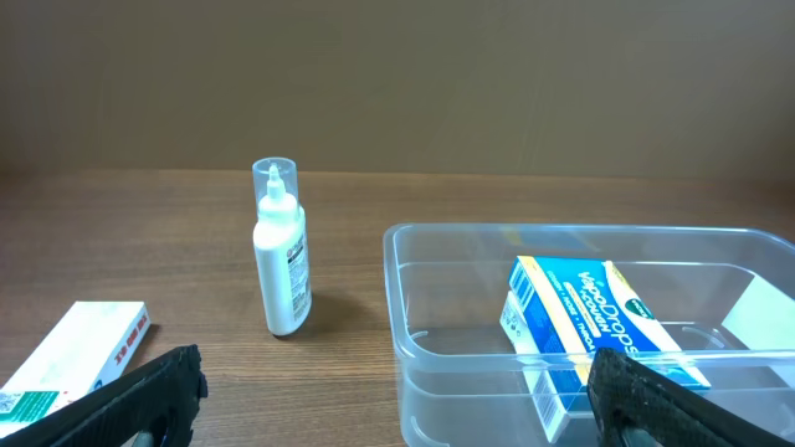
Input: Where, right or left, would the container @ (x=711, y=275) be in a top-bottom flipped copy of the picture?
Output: Right.
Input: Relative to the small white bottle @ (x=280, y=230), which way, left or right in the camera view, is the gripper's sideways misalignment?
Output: Right.
